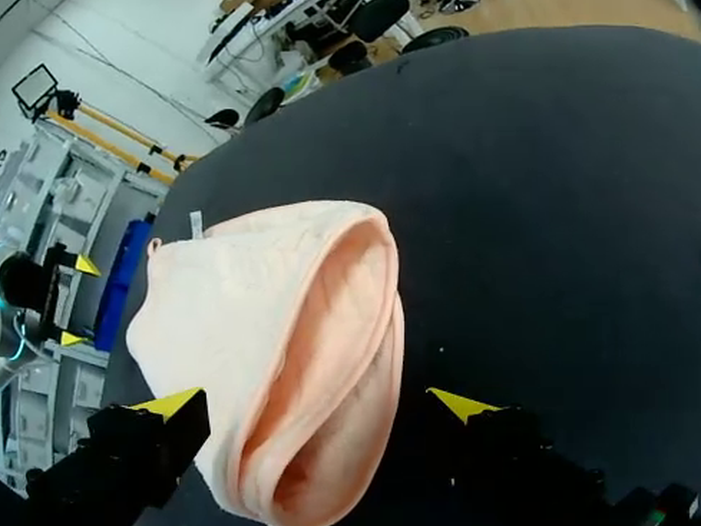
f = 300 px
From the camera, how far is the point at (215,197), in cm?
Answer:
Approximately 41.0 cm
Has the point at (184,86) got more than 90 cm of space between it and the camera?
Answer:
Yep
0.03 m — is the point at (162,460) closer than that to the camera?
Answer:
Nope
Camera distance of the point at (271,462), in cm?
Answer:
Approximately 9.5 cm
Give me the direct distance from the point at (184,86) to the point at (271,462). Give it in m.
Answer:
Approximately 2.589 m
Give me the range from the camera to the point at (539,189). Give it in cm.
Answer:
Approximately 12.6 cm
